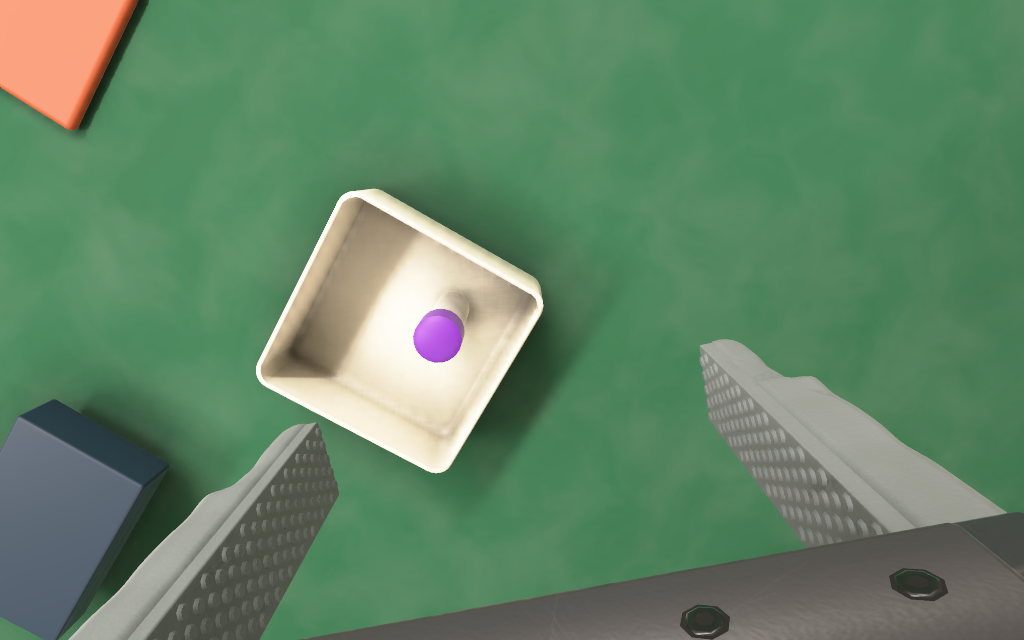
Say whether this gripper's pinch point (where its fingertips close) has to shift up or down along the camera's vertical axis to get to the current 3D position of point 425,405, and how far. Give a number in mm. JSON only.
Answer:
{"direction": "down", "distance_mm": 24}

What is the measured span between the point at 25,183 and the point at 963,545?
46.4 cm

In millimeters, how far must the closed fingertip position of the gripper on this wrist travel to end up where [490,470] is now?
237

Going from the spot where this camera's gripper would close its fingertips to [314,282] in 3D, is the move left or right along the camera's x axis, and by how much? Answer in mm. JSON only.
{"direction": "left", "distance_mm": 112}

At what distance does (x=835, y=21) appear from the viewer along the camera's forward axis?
0.346 meters

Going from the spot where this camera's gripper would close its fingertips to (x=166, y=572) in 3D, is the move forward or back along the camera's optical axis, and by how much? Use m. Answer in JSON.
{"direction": "back", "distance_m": 0.068}

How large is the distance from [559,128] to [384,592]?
0.325 m

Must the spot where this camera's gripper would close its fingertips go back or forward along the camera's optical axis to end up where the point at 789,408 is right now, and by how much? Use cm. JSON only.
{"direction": "back", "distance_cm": 5.7}

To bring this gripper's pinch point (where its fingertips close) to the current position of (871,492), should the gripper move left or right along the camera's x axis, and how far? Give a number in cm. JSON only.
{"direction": "right", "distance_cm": 5.4}

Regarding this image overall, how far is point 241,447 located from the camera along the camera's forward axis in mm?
409

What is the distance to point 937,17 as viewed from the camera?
34.5 cm

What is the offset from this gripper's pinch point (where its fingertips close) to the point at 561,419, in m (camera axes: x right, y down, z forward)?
(0.031, 0.034, 0.218)

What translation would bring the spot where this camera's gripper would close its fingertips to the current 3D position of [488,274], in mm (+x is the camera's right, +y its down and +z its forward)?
(-15, -57, 194)

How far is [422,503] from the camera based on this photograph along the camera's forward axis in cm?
41.6

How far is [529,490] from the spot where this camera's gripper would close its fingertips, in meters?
0.244

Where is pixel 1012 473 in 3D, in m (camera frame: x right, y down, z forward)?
(0.321, 0.099, 0.406)

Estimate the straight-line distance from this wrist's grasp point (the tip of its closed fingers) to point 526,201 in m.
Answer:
0.212

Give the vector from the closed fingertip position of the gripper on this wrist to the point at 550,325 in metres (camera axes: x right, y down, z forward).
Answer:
(0.023, -0.026, 0.204)

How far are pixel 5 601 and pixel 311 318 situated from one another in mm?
254

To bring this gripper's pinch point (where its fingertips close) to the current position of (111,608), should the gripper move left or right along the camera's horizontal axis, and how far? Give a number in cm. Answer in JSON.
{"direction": "left", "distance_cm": 6.9}
